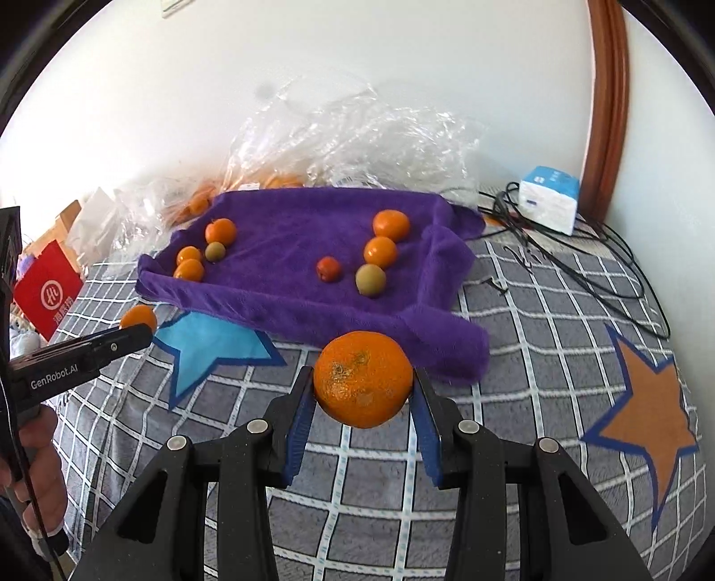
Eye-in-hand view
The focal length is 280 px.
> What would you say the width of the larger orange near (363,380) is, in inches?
1.6
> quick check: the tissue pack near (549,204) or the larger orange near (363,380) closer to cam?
larger orange
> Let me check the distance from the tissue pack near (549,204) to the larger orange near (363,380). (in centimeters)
35.9
